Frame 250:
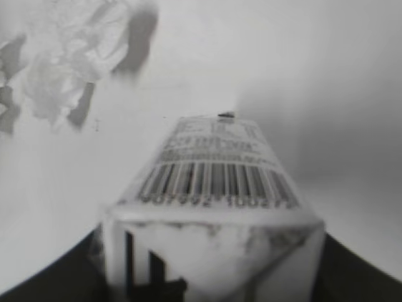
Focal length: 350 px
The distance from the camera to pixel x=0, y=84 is 236 mm.
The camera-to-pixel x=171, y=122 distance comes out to 239 mm.
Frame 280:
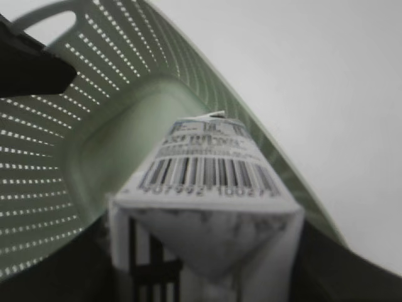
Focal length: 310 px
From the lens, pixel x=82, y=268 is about 67 mm away.
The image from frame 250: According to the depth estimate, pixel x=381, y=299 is 60 mm from the camera.
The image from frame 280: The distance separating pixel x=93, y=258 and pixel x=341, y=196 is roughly 284 mm.
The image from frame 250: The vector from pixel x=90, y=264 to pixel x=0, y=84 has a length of 204 mm.
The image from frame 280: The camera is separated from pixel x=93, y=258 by 71 mm.
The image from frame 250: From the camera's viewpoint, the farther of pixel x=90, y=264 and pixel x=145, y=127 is pixel x=145, y=127.
